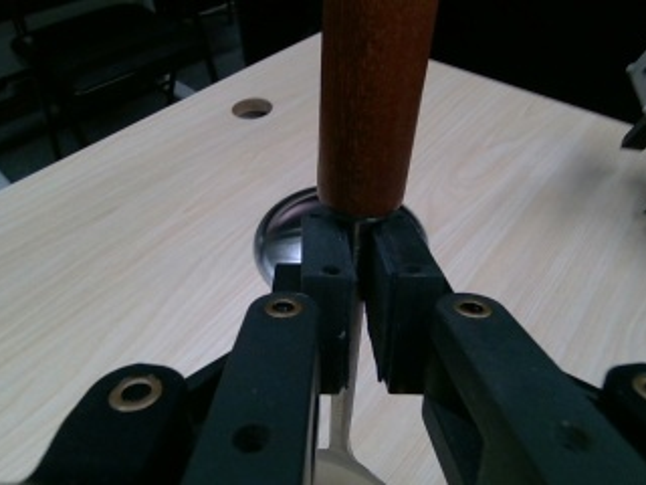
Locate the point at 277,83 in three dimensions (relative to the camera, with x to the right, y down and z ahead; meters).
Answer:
(-0.060, -0.209, 0.576)

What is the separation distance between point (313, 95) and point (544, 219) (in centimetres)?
31.1

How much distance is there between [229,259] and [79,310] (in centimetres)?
12.0

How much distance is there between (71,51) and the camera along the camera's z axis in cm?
111.2

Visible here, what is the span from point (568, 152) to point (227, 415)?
0.511 m

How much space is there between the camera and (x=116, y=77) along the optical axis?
106.7 cm

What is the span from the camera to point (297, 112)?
52.9 centimetres

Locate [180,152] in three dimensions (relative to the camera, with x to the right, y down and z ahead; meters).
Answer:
(-0.154, -0.097, 0.474)

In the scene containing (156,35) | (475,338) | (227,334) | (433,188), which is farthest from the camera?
(156,35)

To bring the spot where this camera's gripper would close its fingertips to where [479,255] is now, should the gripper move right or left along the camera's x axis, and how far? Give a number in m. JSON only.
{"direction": "right", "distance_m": 0.122}

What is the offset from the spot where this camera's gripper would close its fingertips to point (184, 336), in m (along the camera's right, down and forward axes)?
(-0.111, 0.067, 0.208)

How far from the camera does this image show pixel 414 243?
90 mm

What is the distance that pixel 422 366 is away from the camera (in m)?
0.085

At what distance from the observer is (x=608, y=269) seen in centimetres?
35.8

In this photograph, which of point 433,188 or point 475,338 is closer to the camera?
point 475,338

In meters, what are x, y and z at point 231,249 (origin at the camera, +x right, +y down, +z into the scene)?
(-0.079, 0.006, 0.377)

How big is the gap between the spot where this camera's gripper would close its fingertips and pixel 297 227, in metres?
0.281

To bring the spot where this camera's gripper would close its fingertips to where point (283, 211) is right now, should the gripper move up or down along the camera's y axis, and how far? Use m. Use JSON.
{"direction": "up", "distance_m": 0.031}

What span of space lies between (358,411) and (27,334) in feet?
0.814

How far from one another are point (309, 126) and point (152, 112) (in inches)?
54.92

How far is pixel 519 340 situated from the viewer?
0.067m

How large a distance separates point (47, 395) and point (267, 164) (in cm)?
27.8

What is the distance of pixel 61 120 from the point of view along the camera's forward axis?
1593mm

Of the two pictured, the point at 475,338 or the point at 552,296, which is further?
the point at 552,296

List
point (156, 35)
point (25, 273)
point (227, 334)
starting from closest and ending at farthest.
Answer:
point (227, 334) < point (25, 273) < point (156, 35)

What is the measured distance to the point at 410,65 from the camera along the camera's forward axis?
0.077 metres

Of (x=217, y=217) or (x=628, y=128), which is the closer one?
(x=217, y=217)
